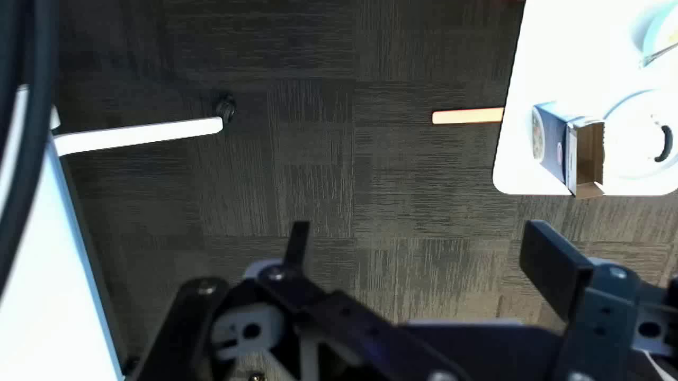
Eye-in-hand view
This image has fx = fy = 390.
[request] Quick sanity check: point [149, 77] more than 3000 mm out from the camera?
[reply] no
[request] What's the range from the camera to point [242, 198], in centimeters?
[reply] About 148.5 cm from the camera.
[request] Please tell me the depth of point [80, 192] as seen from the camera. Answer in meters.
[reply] About 1.513 m.
